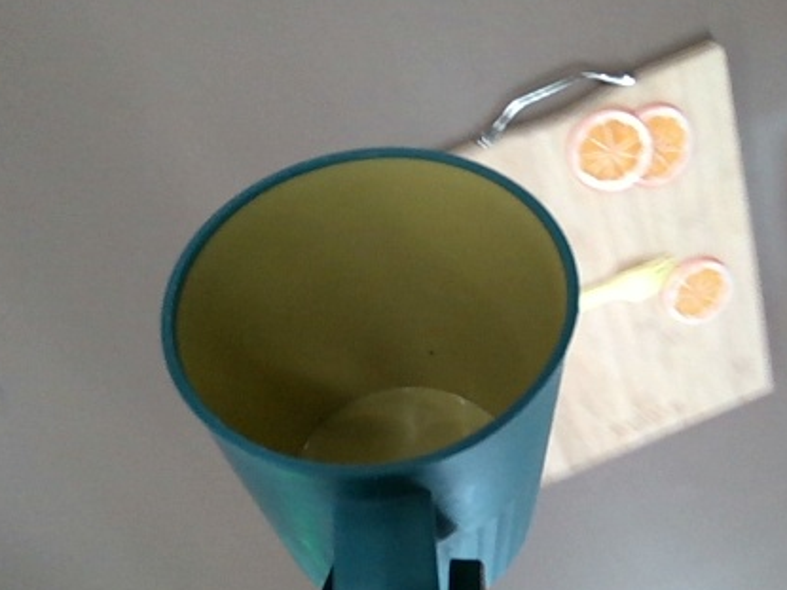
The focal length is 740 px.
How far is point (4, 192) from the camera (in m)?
0.48
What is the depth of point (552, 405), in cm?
14.6
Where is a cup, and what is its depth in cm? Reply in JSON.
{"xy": [372, 313], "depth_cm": 20.1}
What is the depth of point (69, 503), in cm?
62.6
